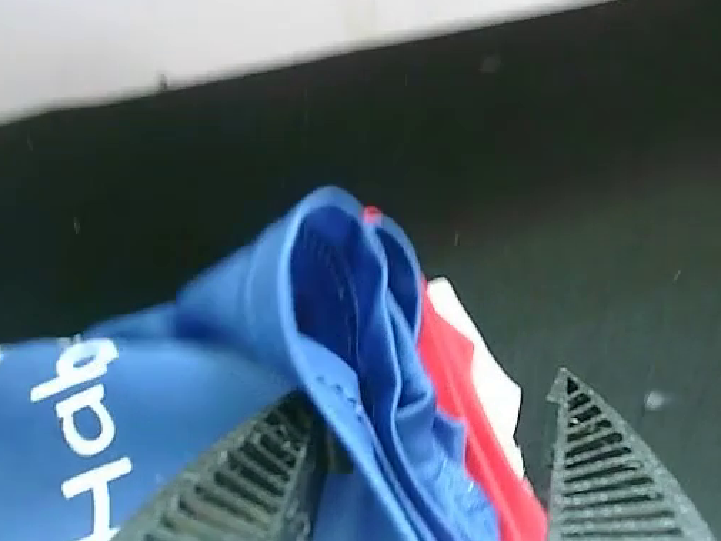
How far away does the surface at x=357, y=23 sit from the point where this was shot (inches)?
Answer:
12.1 in
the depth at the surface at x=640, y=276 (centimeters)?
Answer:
27.9 cm
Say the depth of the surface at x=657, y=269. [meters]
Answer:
0.281 m
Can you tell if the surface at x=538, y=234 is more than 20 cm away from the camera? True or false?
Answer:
True
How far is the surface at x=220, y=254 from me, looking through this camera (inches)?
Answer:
10.8 in
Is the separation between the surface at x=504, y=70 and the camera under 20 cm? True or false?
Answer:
False
